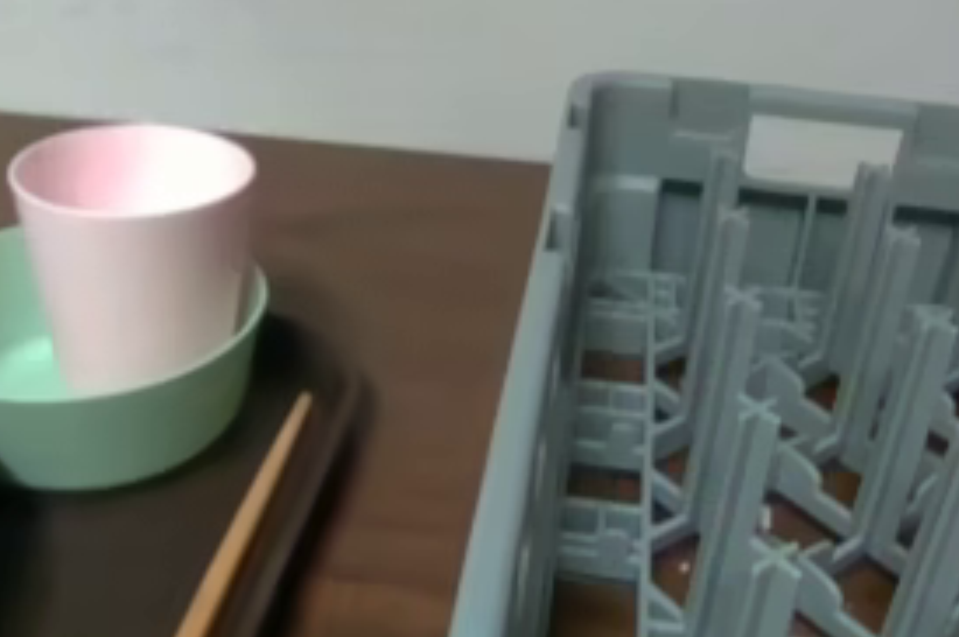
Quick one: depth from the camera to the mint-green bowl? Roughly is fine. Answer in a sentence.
Relative to the camera, the mint-green bowl sits at a depth of 33 cm.
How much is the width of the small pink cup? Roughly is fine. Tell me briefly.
Measured across, the small pink cup comes to 7 cm.
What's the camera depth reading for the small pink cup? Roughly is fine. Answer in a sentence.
From the look of it, the small pink cup is 35 cm from the camera.
